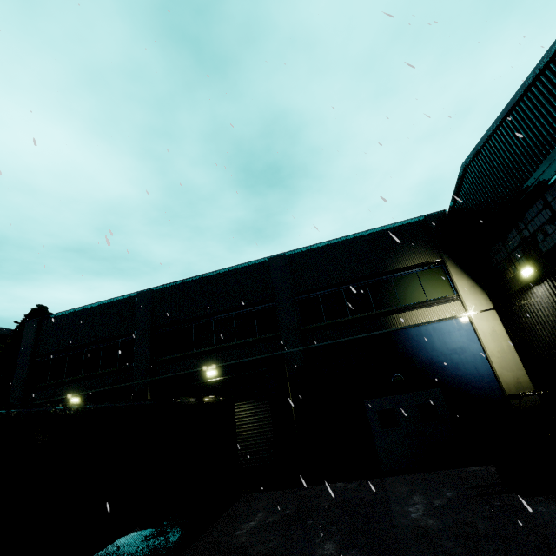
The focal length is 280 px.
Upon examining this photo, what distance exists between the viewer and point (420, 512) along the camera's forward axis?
7035 millimetres

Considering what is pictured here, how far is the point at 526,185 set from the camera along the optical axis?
27.8ft

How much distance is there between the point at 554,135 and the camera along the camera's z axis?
7.17 m

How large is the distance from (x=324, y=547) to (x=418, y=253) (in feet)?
37.6

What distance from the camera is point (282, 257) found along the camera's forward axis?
14.6 m

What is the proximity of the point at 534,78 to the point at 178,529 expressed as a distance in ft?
53.5

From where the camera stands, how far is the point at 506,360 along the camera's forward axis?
34.8 ft

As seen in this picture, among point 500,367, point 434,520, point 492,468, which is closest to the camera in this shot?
point 434,520

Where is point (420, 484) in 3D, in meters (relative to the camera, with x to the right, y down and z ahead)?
(4.57, 6.60, 8.89)

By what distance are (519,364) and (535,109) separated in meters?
8.59

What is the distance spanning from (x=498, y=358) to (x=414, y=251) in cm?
540

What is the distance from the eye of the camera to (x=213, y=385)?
13570 mm

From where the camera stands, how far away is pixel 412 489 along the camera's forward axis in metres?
8.59

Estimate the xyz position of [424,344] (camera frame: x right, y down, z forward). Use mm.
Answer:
(6150, 2792, 11680)

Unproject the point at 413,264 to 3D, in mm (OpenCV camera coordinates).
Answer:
(6358, -630, 13000)

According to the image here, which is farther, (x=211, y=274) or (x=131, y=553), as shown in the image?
(x=211, y=274)

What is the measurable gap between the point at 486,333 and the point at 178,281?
14822 millimetres

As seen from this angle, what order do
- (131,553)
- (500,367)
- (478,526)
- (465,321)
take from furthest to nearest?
(465,321)
(500,367)
(131,553)
(478,526)

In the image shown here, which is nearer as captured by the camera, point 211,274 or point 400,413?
point 400,413

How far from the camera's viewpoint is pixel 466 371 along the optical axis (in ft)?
36.0

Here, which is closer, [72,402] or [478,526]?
[72,402]

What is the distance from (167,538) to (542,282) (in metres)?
13.8

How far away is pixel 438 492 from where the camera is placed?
26.4ft
